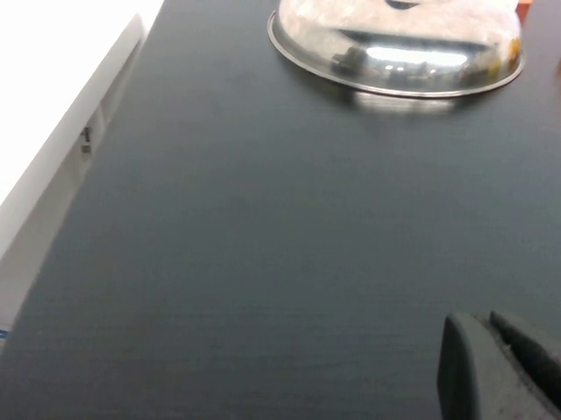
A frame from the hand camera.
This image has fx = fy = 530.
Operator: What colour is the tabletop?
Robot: Dark grey, almost black
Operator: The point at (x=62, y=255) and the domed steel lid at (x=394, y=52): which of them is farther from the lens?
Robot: The domed steel lid at (x=394, y=52).
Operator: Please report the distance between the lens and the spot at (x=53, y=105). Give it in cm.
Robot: 44.4 cm.
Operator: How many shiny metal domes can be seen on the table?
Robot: One
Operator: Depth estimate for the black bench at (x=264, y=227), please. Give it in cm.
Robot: 28.9 cm.
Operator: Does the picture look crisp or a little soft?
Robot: A little soft
